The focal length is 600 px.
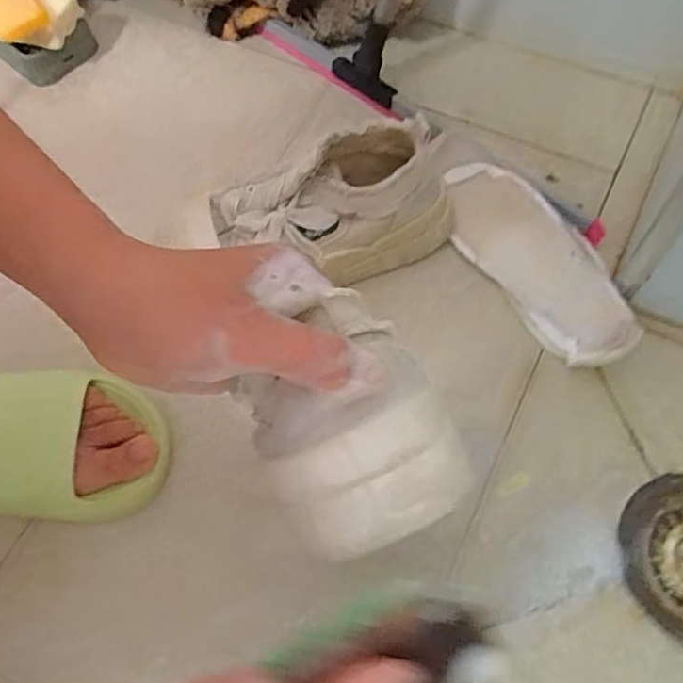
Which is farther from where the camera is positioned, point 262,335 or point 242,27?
point 242,27

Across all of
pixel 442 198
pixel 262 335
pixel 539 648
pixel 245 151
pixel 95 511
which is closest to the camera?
pixel 262 335

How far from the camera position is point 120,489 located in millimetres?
447

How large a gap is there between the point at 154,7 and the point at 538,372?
1.866ft

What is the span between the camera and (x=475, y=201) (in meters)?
0.538

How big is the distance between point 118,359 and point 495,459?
12.09 inches

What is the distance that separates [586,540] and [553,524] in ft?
0.084

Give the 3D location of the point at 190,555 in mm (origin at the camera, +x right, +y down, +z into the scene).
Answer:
(-115, 163, 457)

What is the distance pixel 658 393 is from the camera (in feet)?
1.554

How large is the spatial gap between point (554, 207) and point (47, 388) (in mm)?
446

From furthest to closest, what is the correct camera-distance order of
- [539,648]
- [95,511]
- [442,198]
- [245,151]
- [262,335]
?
[245,151] → [442,198] → [95,511] → [539,648] → [262,335]

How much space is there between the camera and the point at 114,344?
0.246 meters

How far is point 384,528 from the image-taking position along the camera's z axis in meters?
0.225

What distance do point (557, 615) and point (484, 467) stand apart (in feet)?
0.363

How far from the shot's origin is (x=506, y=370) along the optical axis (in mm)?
491

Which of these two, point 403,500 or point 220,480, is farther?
point 220,480

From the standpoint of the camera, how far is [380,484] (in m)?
0.228

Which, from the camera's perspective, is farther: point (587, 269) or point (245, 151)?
point (245, 151)

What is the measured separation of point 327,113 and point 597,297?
0.318 meters

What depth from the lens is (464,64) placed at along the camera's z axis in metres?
0.623

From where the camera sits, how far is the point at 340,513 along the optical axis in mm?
228

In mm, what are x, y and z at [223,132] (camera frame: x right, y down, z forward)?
(-122, -216, 624)

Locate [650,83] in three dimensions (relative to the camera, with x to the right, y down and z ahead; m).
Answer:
(0.309, -0.258, 0.599)
